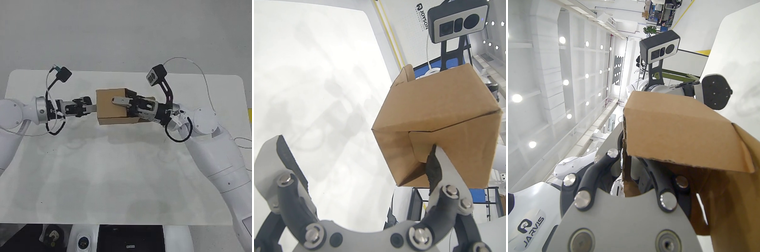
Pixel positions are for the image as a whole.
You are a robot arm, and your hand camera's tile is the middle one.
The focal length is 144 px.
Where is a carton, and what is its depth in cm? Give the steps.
Pixel: (439, 110)
Opposite edges: (373, 123), (499, 126)
Size in the image = sqrt((499 - 373)^2 + (126 - 123)^2) = 126 px
Actual size ≈ 8.4 cm
Distance = focal length * actual size / size in the image = 144 * 8.4 / 126 = 9.6 cm
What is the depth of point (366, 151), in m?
0.414
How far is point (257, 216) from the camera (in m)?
0.176
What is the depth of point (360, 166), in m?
0.379
